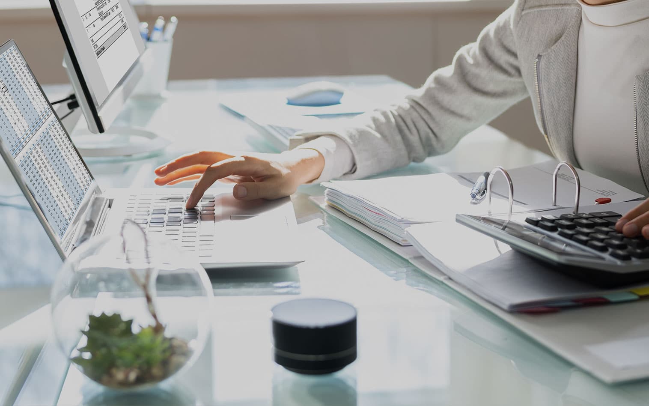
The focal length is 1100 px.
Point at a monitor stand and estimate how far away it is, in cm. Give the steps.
Pixel: (119, 143)
Opposite edges: (72, 140), (169, 143)
Size in pixels = √((169 − 72)² + (143 − 140)²) = 97 px
Actual size ≈ 14.7 cm
Distance from the camera = focal length × actual size / size in pixels = 1100 × 14.7 / 97 = 166.7 cm
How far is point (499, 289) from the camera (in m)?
0.996
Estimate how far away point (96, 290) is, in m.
0.858
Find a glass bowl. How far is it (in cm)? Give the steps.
Pixel: (132, 309)
Opposite edges: (52, 290), (209, 327)
Size in pixels = √((209 − 52)² + (327 − 290)²) = 161 px
Actual size ≈ 12.8 cm
Distance from the camera = focal length × actual size / size in pixels = 1100 × 12.8 / 161 = 87.5 cm
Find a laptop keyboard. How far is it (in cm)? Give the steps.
Pixel: (177, 219)
Opposite edges: (127, 202), (213, 234)
Size in pixels = √((213 − 127)² + (234 − 202)²) = 92 px
Actual size ≈ 10.1 cm
Distance from the camera = focal length × actual size / size in pixels = 1100 × 10.1 / 92 = 120.8 cm
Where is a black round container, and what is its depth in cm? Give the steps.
Pixel: (314, 335)
Opposite edges: (272, 333), (355, 337)
Size in pixels = √((355 − 272)² + (337 − 333)²) = 83 px
Actual size ≈ 6.9 cm
Distance from the camera = focal length × actual size / size in pixels = 1100 × 6.9 / 83 = 91.4 cm
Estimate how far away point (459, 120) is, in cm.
157.4
